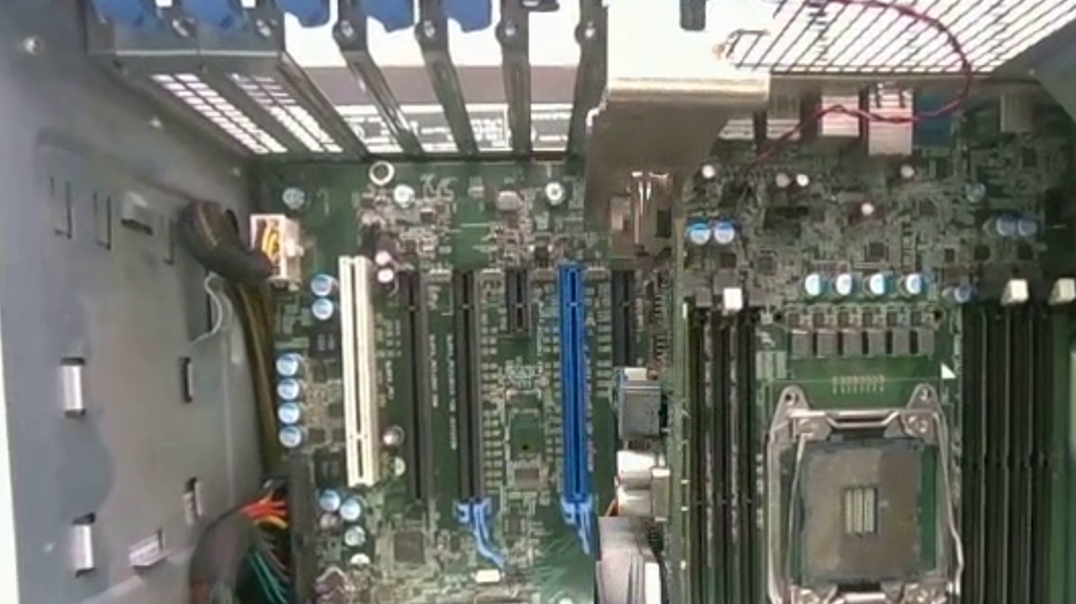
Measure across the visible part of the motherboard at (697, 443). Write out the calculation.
Physical size ≈ 31.4 cm
Edge pixels: (281, 443), (1062, 443)
Size in pixels = 1062 - 281 = 781 px
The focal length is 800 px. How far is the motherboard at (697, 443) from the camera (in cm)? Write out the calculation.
Depth = focal length × physical size / size in pixels = 800 × 31.4 / 781 = 32.2 cm
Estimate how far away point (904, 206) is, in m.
0.322
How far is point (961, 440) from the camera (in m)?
0.329
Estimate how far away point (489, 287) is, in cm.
31.3
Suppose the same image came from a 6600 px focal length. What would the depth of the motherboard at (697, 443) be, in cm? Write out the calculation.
Depth = focal length × physical size / size in pixels = 6600 × 31.4 / 781 = 265.4 cm
